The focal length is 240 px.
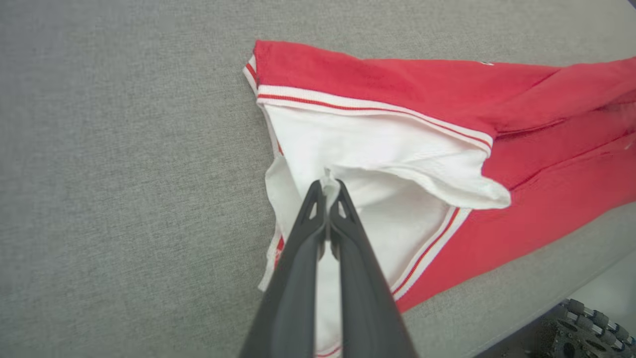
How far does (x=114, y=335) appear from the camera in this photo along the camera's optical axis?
132mm

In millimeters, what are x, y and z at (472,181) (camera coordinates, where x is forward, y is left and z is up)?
(141, -92, -6)

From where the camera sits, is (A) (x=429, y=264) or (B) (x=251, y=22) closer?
(A) (x=429, y=264)

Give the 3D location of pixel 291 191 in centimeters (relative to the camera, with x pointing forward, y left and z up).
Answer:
(15.5, 1.6, -1.3)

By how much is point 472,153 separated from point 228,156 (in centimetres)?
16.5

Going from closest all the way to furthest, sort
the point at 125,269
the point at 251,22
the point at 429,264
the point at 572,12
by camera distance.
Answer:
the point at 125,269 → the point at 429,264 → the point at 251,22 → the point at 572,12

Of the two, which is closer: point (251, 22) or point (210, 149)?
point (210, 149)

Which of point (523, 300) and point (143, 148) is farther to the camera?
point (523, 300)

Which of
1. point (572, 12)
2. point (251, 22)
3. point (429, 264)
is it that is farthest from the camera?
point (572, 12)

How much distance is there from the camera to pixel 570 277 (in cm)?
20.3

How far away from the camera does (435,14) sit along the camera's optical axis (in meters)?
0.241

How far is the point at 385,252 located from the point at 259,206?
0.090 m

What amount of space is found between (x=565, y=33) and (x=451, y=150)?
0.288 meters

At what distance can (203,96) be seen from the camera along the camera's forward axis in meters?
0.176

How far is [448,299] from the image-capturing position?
17.4 centimetres

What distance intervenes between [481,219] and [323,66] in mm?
167

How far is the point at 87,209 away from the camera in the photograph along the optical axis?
0.145 meters

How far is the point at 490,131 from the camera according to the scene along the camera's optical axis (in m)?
0.188

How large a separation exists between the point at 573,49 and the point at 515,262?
10.87 inches

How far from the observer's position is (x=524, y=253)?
0.628 feet

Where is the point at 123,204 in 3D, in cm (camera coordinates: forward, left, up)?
(14.9, 12.2, -2.1)

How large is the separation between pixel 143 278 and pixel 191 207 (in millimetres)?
49

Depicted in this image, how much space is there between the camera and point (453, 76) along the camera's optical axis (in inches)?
8.17
